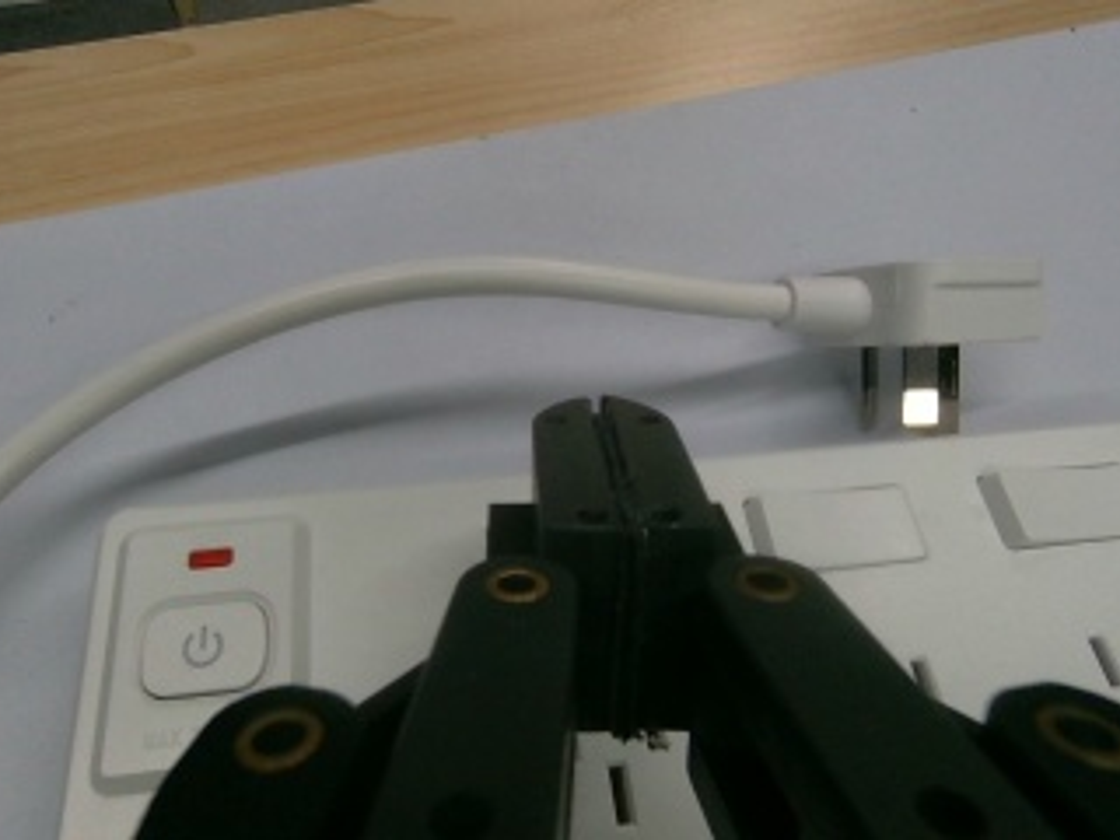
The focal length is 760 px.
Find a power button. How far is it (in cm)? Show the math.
Location: (204, 638)
Endpoints: (143, 653), (268, 643)
Apparent size = sqrt((268 - 143)^2 + (653 - 643)^2) = 125 px
Physical size: about 1.8 cm
Depth = focal length * physical size / apparent size = 760 * 1.8 / 125 = 10.9 cm
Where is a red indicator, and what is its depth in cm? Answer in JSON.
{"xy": [204, 558], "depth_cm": 11.8}
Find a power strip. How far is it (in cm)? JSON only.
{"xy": [1044, 554], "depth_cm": 13.0}
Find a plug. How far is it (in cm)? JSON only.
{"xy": [946, 306], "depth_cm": 14.3}
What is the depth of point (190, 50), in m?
0.25
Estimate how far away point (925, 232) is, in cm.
19.9
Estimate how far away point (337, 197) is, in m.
0.19
